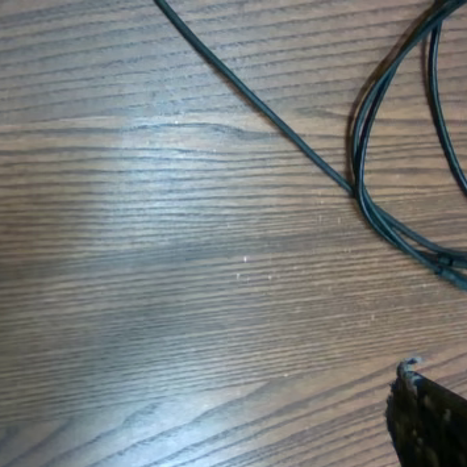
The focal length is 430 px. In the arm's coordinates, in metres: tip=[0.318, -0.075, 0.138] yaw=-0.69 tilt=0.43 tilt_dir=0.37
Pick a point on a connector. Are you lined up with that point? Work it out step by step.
Connector: at (462, 280)
Where the gripper would land: (127, 275)
Offset right in the picture ≈ 0.224 m
Offset up in the picture ≈ -0.011 m
Picture right, in the arm's axes = (cos(yaw), sin(yaw)) = (cos(-0.69), sin(-0.69)) = (0.771, -0.637)
Picture up, in the arm's axes = (-sin(yaw), cos(yaw)) = (0.637, 0.771)
Move = offset right × picture right + offset up × picture up = 0.224 × (0.771, -0.637) + (-0.011) × (0.637, 0.771) = (0.166, -0.151) m
Target = tip + move = (0.318, -0.075) + (0.166, -0.151) = (0.484, -0.226) m
Length of the move = √(0.166² + (-0.151)²) = 0.224 m
Lined up (within 0.02 m)? 0.224 ≥ 0.02, so no
